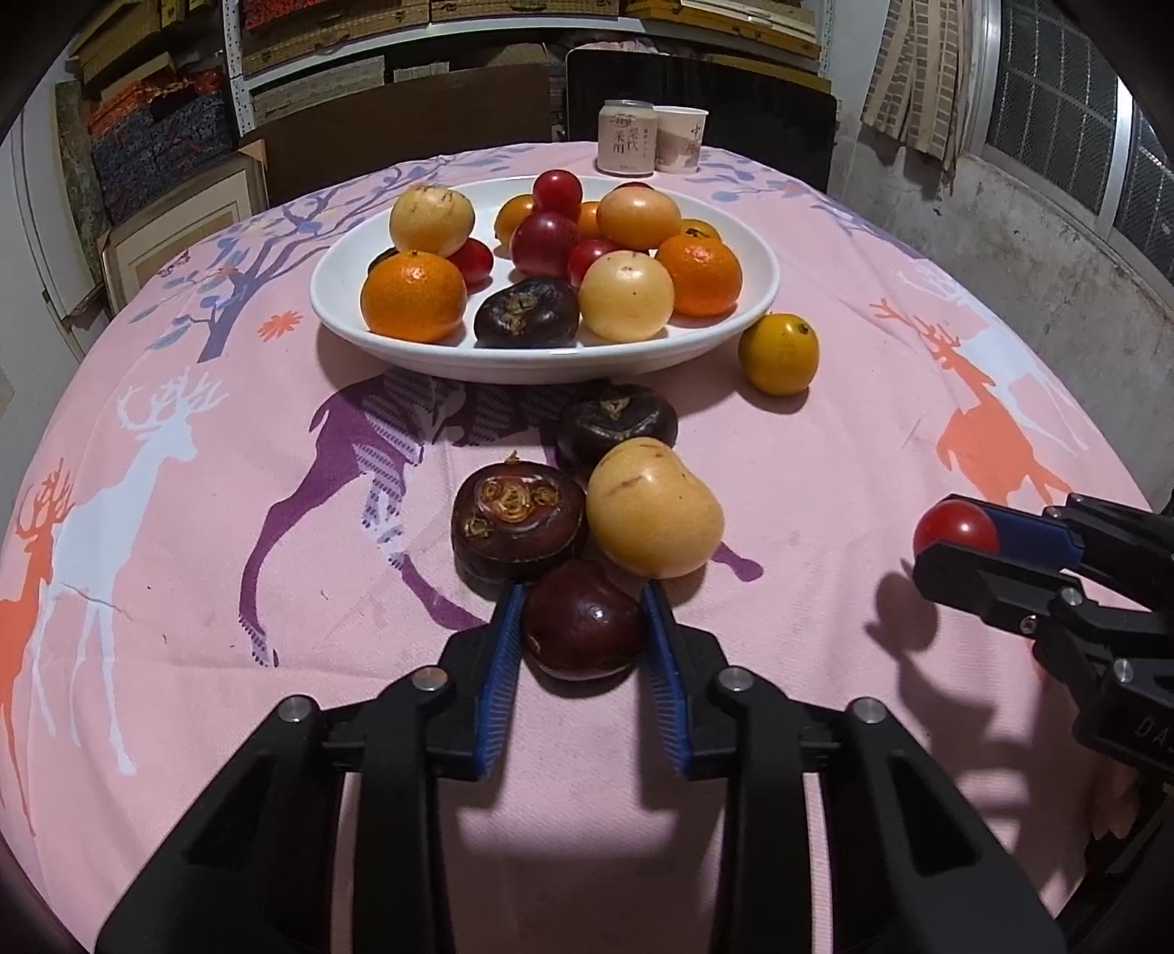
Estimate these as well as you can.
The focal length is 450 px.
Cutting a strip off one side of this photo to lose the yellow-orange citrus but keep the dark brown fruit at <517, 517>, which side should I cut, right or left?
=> right
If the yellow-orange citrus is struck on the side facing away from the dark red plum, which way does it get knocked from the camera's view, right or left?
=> left
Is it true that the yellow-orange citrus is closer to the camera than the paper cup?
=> yes
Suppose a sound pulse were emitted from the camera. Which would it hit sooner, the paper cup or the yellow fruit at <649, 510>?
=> the yellow fruit
